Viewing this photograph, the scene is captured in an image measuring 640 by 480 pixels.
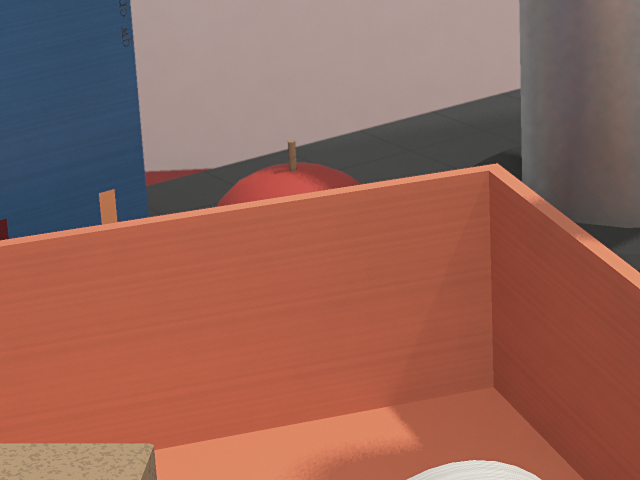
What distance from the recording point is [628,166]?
676 mm

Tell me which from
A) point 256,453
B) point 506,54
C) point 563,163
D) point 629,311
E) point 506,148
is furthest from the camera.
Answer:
point 506,54

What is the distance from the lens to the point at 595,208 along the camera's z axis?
686mm

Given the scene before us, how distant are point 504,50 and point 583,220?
9.194ft

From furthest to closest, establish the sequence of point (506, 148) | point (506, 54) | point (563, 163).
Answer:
1. point (506, 54)
2. point (506, 148)
3. point (563, 163)

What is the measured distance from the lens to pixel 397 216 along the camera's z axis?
0.618 m

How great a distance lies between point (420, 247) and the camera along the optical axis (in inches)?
24.58

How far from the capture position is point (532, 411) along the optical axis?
61.9cm

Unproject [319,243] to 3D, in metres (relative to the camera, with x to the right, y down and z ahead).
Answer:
(0.000, 0.001, 0.613)

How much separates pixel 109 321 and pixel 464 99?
2923 millimetres

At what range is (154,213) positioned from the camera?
822 mm

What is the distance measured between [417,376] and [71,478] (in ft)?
0.817

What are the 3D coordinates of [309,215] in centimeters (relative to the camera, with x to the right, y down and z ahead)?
(-0.3, -0.7, 60.9)

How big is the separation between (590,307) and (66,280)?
14.9 centimetres

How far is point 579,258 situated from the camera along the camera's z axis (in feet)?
1.857

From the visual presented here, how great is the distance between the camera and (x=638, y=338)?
0.536 metres

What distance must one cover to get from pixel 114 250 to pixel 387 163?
11.29 inches

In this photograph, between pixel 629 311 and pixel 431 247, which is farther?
pixel 431 247

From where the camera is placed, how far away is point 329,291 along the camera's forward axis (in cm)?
62.0

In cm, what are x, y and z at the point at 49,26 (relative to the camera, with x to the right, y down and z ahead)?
(-7.8, -6.2, 59.8)

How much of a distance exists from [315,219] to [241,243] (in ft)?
0.076

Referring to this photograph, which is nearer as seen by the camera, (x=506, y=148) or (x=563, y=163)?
(x=563, y=163)
